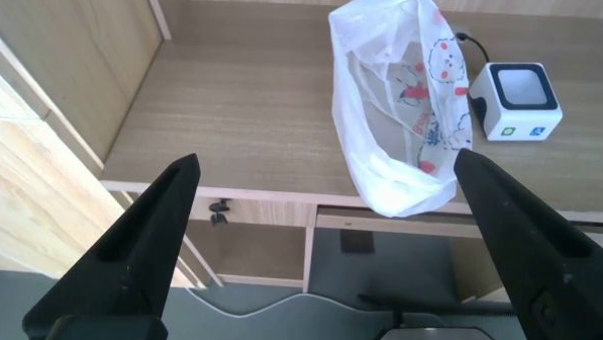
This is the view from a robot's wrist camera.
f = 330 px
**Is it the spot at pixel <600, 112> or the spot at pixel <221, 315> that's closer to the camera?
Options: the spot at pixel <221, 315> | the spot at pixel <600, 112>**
the spot at pixel <600, 112>

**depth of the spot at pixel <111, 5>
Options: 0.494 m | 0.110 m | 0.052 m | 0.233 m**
0.494 m

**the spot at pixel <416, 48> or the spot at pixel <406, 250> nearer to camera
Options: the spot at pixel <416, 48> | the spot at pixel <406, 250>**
the spot at pixel <416, 48>

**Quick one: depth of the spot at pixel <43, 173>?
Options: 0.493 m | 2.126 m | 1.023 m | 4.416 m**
0.493 m

